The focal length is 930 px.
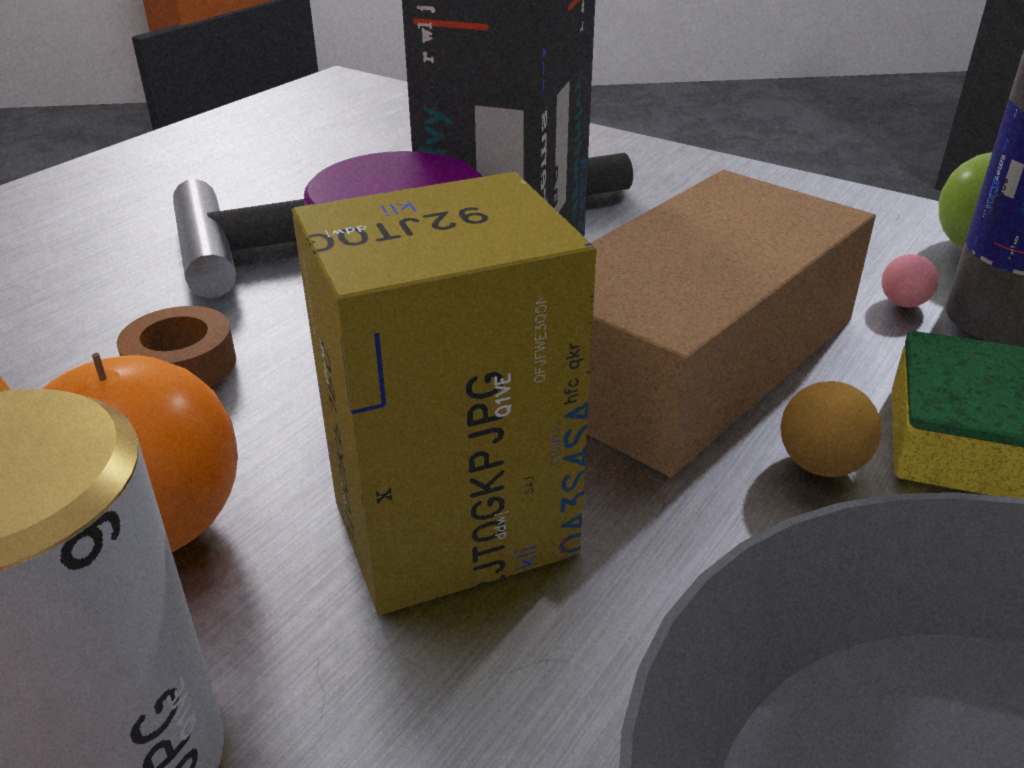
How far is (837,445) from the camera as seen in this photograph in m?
0.370

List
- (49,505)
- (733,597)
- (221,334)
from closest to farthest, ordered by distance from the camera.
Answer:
(49,505)
(733,597)
(221,334)

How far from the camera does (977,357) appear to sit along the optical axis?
408 millimetres

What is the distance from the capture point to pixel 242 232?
55.0 cm

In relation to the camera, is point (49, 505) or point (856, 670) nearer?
point (49, 505)

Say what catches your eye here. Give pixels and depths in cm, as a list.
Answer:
- box (714, 310): 38.6 cm

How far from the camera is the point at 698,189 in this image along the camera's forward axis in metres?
0.486

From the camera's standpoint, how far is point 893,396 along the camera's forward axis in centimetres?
43.2

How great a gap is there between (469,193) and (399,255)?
0.160 ft

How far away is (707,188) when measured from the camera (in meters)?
0.487

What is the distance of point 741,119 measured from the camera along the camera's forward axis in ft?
9.270

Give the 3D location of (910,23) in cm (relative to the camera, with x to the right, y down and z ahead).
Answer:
(132.4, -119.7, 309.7)

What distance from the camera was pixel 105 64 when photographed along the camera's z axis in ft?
9.496

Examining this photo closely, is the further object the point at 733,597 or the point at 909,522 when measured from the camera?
the point at 909,522

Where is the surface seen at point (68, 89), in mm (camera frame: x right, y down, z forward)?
(-1391, -924, 2925)

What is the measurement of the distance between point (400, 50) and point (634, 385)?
9.261 ft

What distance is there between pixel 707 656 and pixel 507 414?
0.097 m
